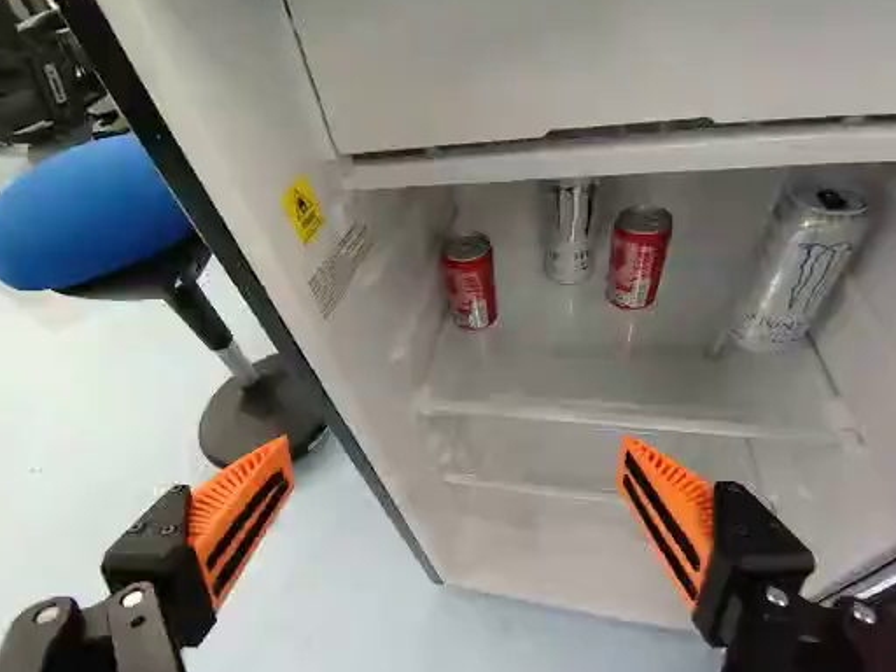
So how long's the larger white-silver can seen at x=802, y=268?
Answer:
14.7 centimeters, roughly.
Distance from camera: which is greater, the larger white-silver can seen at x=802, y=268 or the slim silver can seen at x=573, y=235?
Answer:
I'd go with the slim silver can.
